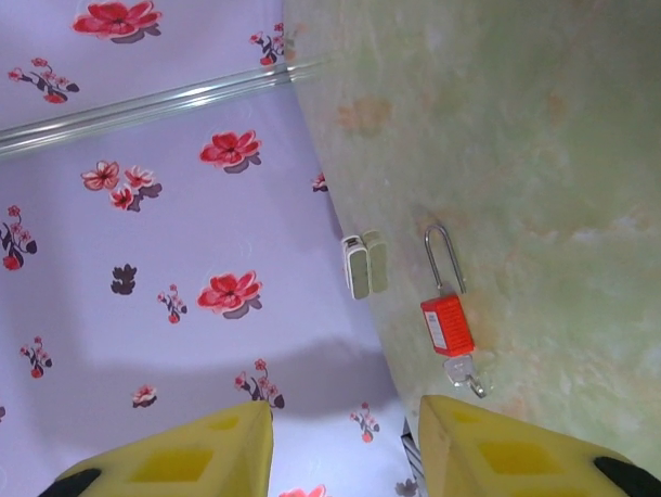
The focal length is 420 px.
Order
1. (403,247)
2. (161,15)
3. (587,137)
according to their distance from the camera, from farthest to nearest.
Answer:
(161,15), (403,247), (587,137)

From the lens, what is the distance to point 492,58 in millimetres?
205

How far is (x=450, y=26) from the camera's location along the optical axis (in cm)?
23.1

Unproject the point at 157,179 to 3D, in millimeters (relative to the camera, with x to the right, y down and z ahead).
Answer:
(-327, -130, 802)

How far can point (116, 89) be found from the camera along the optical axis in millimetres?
747

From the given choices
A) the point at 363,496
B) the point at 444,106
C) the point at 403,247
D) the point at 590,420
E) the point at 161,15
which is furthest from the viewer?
the point at 363,496

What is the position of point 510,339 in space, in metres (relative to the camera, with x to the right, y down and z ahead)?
(0.117, 0.059, 0.270)

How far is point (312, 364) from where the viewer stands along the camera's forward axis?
778mm

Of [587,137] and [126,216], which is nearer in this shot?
[587,137]

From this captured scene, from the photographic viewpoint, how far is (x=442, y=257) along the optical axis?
0.34 metres

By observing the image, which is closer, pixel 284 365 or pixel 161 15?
pixel 161 15

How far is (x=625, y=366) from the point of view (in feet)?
0.59

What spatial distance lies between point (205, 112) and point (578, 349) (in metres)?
0.79

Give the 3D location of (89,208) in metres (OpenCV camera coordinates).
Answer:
(-0.446, -0.073, 0.782)

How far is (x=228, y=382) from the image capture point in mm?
760

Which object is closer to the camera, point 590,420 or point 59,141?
point 590,420

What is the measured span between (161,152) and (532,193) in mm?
752

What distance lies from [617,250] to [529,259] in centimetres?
6.0

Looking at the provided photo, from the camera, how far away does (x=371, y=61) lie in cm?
35.9

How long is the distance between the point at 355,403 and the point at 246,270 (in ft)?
1.04

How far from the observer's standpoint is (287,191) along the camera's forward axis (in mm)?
824

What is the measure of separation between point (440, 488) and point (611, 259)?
0.456 ft

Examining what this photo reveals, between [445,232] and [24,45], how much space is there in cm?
65.1
